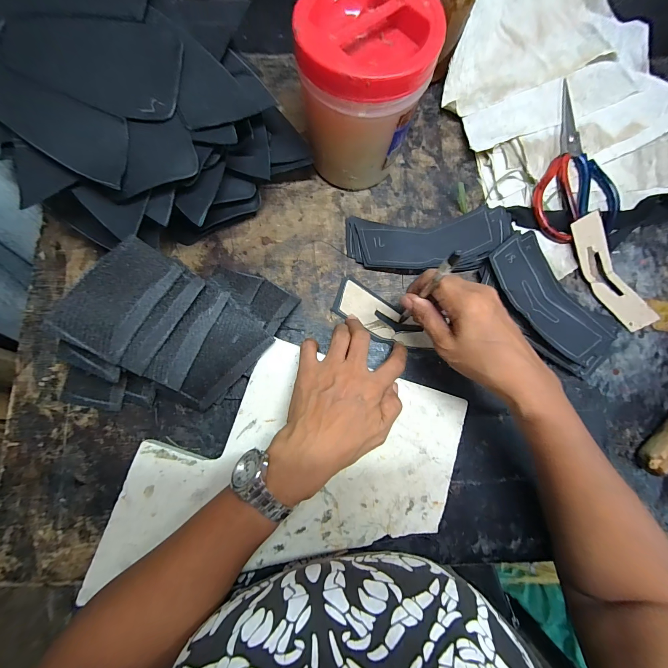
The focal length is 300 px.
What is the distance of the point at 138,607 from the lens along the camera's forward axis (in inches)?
8.15

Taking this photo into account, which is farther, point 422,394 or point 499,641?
point 422,394

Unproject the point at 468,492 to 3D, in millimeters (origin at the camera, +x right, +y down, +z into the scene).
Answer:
(140, 165, 311)

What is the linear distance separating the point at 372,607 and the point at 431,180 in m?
0.419

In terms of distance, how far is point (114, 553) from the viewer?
0.271 m

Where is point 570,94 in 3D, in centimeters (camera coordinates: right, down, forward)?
(28.9, -29.3, 36.4)

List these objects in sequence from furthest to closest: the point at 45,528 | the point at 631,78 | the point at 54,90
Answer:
the point at 631,78 > the point at 45,528 > the point at 54,90

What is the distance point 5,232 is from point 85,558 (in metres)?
0.388

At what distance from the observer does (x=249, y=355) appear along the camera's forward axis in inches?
11.66

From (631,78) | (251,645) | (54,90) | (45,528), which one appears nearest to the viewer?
(251,645)

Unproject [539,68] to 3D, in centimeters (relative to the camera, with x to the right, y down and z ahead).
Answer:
(25.2, -32.6, 36.5)

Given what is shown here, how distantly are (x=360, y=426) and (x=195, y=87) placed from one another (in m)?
0.337

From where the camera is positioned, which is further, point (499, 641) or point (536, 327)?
point (536, 327)

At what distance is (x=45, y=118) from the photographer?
0.839ft

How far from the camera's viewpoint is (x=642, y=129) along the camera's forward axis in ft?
1.182

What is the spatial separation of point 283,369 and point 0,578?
325 mm

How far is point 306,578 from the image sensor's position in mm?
214

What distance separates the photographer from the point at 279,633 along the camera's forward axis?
0.181 metres

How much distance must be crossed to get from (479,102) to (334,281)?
0.964ft

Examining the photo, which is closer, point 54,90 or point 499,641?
point 499,641

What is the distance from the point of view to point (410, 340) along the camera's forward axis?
335 millimetres

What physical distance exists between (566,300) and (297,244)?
315 millimetres

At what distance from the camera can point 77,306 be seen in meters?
0.255
